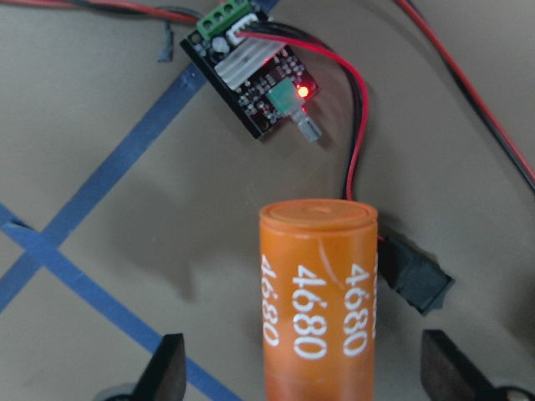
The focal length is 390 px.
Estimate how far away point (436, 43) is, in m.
0.17
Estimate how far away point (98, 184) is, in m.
0.17
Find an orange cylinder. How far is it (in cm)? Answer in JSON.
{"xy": [318, 242], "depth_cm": 13.5}
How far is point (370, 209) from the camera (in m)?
0.16
